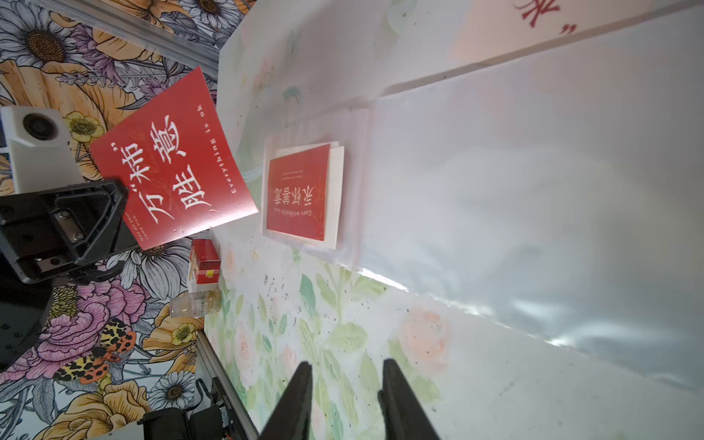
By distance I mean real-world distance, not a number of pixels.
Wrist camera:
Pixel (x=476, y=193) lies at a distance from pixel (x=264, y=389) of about 41.9 cm.
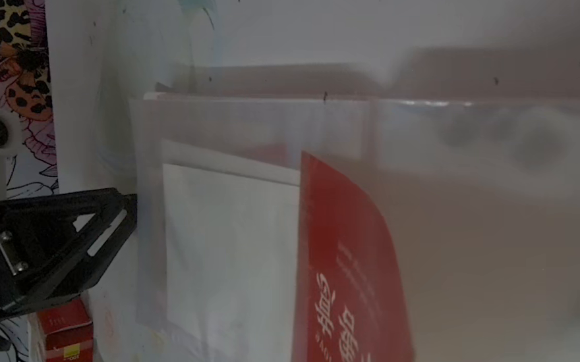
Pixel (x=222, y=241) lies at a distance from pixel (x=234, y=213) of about 2.0 cm.
